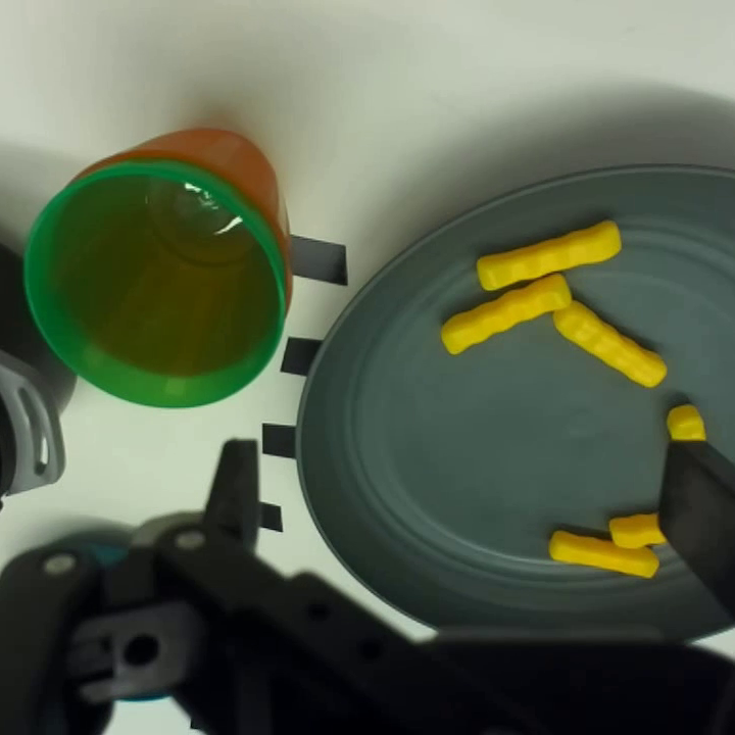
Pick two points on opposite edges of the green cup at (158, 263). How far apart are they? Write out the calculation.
Physical size ≈ 8.4 cm
Opposite edges: (126, 151), (200, 405)
Size in the image = √((200 - 126)² + (405 - 151)²) = 265 px
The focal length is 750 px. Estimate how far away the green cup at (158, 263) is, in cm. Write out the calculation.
Depth = focal length · physical size / size in the image = 750 · 8.4 / 265 = 23.8 cm
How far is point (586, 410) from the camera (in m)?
0.33
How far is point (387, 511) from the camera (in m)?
0.35
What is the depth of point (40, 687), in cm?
8.5
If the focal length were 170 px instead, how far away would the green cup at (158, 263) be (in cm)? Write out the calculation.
Depth = focal length · physical size / size in the image = 170 · 8.4 / 265 = 5.4 cm
